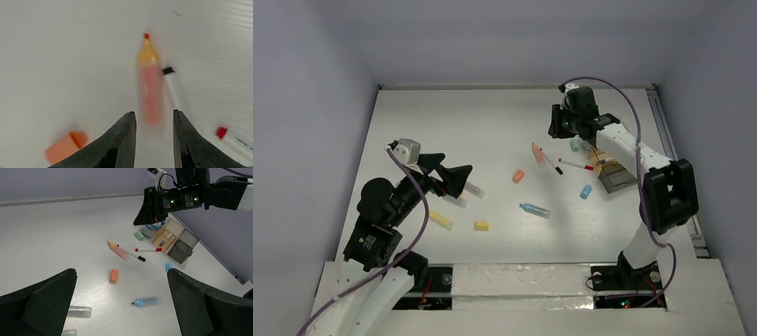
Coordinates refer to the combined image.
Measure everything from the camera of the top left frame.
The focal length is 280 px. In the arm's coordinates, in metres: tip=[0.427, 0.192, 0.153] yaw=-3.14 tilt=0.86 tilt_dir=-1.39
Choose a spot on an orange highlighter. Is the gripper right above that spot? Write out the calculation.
Orange highlighter: pixel (149, 94)
Spot straight below the gripper: (186, 96)
Gap right in the image ≈ -0.033 m
Gap up in the image ≈ 0.003 m
Image right, in the arm's axes = (cos(yaw), sin(yaw)) = (cos(-3.14), sin(-3.14)) = (-1.000, -0.002)
Image up, in the arm's axes = (-sin(yaw), cos(yaw)) = (0.002, -1.000)
Move = gap right * image right + gap up * image up = -0.033 * (-1.000, -0.002) + 0.003 * (0.002, -1.000) = (0.033, -0.003) m
New position = tip + move = (0.427, 0.192) + (0.033, -0.003) = (0.460, 0.189) m
Distance to move = sqrt(0.033^2 + (-0.003)^2) = 0.033 m
Lined up (within 0.02 m)? 0.033 >= 0.02, so no
